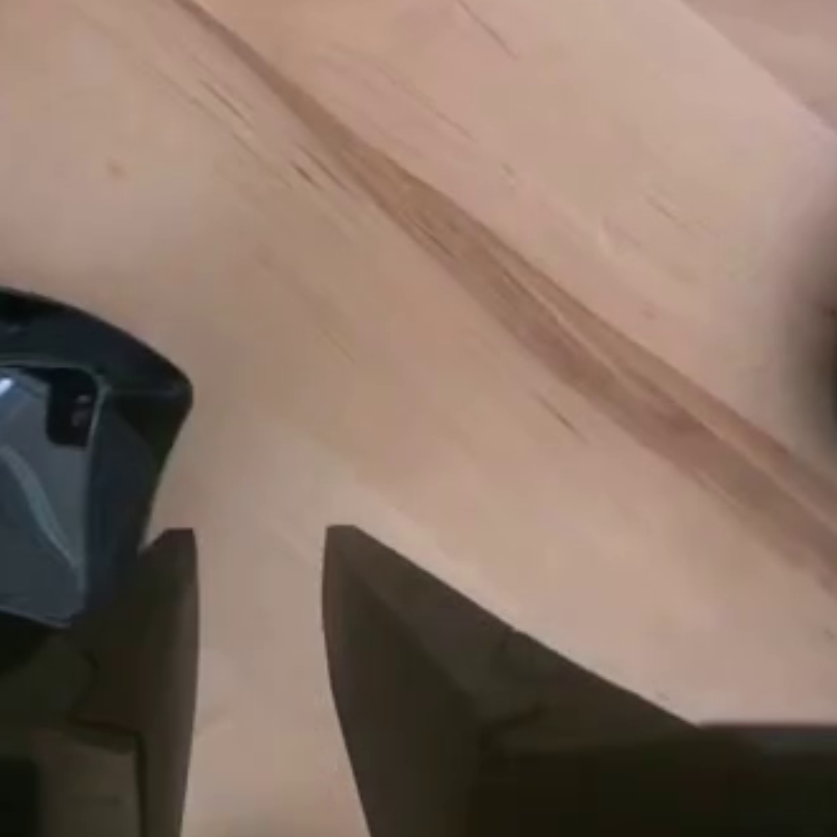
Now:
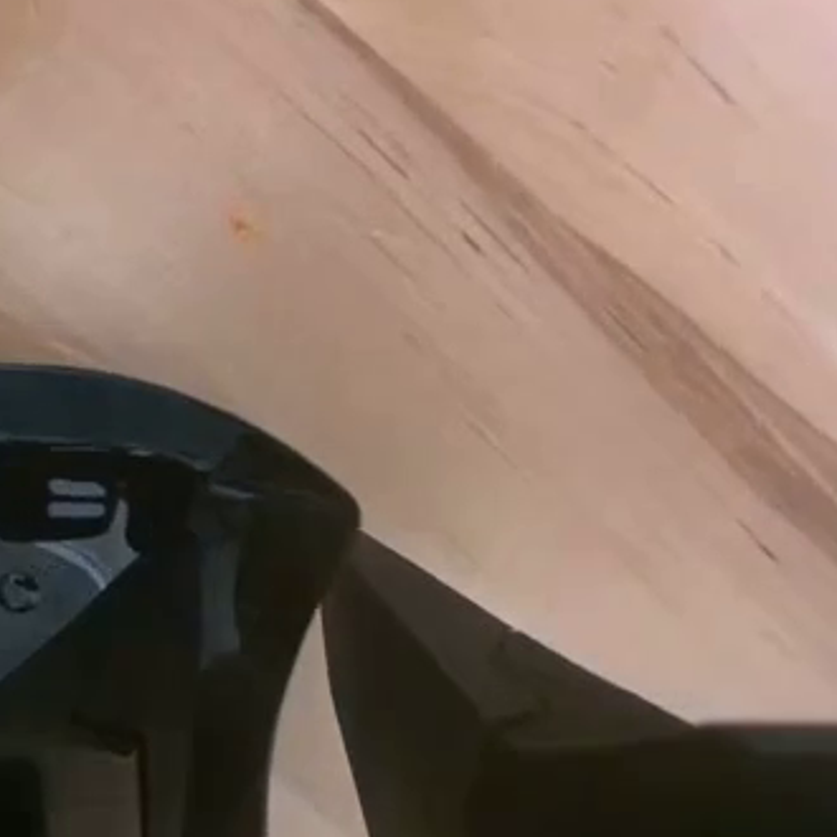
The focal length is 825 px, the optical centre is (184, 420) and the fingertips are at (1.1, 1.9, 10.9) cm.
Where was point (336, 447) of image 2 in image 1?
[198, 349]
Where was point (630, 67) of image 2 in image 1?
[424, 22]
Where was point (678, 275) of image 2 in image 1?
[473, 191]
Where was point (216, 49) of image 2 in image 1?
[90, 26]
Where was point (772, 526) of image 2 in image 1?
[562, 395]
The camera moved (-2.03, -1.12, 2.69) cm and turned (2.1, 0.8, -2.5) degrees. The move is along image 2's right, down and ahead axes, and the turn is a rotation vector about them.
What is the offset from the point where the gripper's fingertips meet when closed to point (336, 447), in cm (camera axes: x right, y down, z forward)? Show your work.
Match in image 1: (198, 349)
Lens distortion: small
Without the rotation = (198, 349) rotated by (-2.1, -0.8, 2.5) degrees = (189, 380)
Parallax in x = 189 - 336 = -147 px
Pixels from centre = 189 - 184 = 5 px
Depth = (focal length * move right - pixels from centre * move ahead) / parallax = (825 * (-2.03) - 5 * 2.69) / (-147) = (-1674.75 - 13.45) / (-147) = -1688.2 / (-147) = 11.5 cm
Right of the camera = (x - centre x) * depth / focal length = (336 - 184) * 11.5 / 825 = 2.1 cm
Down from the camera = (y - centre y) * depth / focal length = (447 - 420) * 11.5 / 825 = 0.4 cm
From the fingertips = (right, down, depth) - fingertips = (2.1, 0.4, 11.5) - (1.1, 1.9, 10.9) = (1.0, -1.5, 0.6) cm
Is that point where the fingertips would close? maybe
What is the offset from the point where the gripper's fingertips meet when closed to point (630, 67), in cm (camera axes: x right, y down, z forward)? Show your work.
Match in image 1: (424, 22)
Lens distortion: small
Without the rotation = (424, 22) rotated by (-2.1, -0.8, 2.5) degrees = (424, 70)
Parallax in x = 424 - 630 = -206 px
Pixels from centre = 424 - 184 = 240 px
Depth = (focal length * move right - pixels from centre * move ahead) / parallax = (825 * (-2.03) - 240 * 2.69) / (-206) = (-1674.75 - 645.6) / (-206) = -2320.35 / (-206) = 11.3 cm
Right of the camera = (x - centre x) * depth / focal length = (630 - 184) * 11.3 / 825 = 6.1 cm
Down from the camera = (y - centre y) * depth / focal length = (67 - 420) * 11.3 / 825 = -4.8 cm
From the fingertips = (right, down, depth) - fingertips = (6.1, -4.8, 11.3) - (1.1, 1.9, 10.9) = (5.0, -6.7, 0.4) cm
Is that point where the fingertips would close? no
